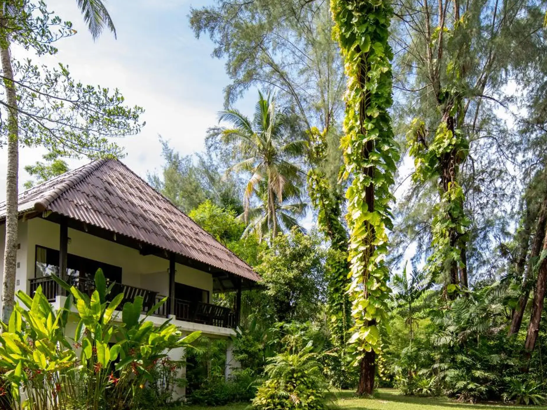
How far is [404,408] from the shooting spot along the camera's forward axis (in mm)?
10371

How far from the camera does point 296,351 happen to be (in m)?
11.7

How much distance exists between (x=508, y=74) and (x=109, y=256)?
13015 millimetres

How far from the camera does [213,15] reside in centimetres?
1757

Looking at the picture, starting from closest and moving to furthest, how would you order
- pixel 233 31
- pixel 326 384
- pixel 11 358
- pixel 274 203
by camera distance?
pixel 11 358, pixel 326 384, pixel 233 31, pixel 274 203

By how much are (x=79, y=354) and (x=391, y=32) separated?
14451 mm

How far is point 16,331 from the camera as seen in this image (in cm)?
812

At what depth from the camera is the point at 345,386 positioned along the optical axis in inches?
626

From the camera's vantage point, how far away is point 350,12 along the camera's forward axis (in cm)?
1195

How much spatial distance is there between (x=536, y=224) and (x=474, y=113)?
4586 mm

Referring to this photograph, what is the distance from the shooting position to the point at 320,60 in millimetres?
24677

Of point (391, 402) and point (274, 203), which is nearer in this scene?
point (391, 402)

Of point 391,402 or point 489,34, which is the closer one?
point 391,402

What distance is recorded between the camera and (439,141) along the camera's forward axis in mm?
14619

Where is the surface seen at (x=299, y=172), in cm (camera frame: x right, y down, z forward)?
(134, -165, 2586)

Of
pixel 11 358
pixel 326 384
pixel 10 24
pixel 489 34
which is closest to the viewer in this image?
pixel 10 24

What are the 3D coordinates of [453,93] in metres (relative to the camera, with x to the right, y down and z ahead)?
(5.13, -3.19, 14.31)

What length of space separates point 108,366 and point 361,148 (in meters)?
7.01

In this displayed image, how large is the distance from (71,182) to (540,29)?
1324 cm

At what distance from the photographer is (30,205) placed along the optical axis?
11.1 m

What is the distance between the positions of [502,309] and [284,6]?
985cm

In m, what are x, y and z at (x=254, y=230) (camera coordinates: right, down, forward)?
(-0.91, 1.31, 26.53)

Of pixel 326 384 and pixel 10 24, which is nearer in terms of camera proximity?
pixel 10 24
